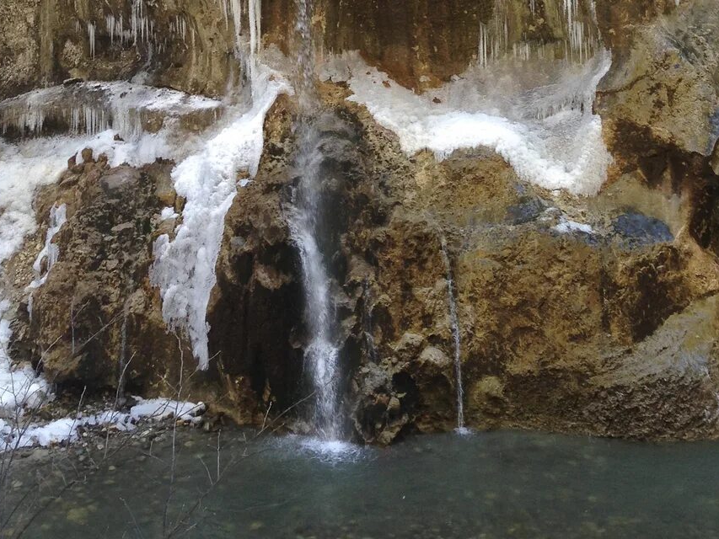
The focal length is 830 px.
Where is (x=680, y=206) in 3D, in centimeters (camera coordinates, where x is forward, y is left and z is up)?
(714, -278, 54)

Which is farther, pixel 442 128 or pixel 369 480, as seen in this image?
pixel 442 128

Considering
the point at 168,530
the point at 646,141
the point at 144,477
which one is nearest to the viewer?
the point at 168,530

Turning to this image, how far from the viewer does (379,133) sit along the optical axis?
8.01 m

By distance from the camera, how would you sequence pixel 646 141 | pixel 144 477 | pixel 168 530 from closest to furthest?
pixel 168 530 → pixel 144 477 → pixel 646 141

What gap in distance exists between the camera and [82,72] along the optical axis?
994 cm

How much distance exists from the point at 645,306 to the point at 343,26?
13.7ft

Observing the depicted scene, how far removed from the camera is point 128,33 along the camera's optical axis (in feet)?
32.1

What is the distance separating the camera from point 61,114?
9581mm

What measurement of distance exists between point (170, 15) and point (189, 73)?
0.73m

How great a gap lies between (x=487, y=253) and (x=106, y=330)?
11.7 ft

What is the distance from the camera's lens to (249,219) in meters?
7.42

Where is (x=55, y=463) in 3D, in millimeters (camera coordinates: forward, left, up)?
(6299, 2298, -1468)

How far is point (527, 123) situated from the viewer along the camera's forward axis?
817cm

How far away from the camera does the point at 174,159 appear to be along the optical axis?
8442 millimetres

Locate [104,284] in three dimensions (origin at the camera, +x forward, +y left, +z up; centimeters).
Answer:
(784, 240, -14)

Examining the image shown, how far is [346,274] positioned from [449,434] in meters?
1.65

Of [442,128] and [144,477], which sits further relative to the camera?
[442,128]

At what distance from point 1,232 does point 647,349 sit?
21.5ft

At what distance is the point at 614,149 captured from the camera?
7.51 metres

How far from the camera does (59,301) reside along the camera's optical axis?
776 centimetres

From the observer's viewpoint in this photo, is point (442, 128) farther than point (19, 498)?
Yes

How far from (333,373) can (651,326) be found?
2687mm
